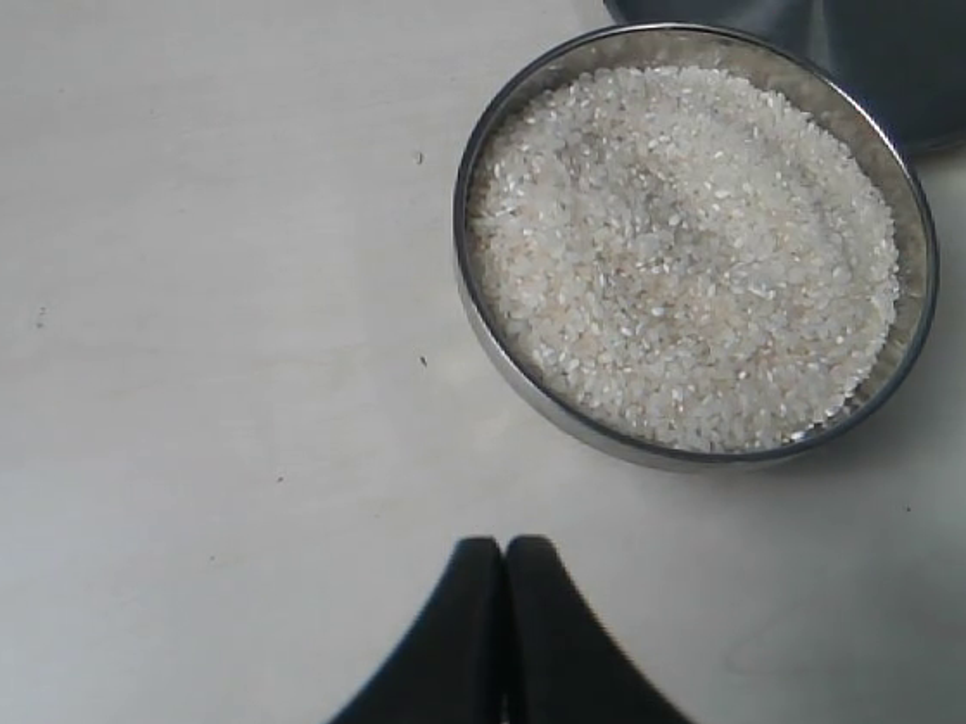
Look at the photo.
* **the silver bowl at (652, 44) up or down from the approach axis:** up
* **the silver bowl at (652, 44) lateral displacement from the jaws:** right 0.048 m
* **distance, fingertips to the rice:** 0.156 m
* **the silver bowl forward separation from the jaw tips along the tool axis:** 0.183 m
